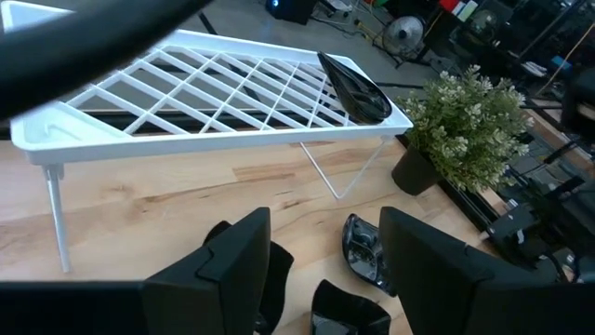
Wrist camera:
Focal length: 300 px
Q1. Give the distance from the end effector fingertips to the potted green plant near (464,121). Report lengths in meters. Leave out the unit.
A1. 0.404

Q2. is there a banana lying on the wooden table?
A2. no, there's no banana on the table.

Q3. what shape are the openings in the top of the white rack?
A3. diamond shaped

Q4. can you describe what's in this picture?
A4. a gripper's black fingers are over a light wooden table with some shiny black dish-like objects, a white lattice rack with another black piece on it, and a potted plant, with a cluttered room behind.

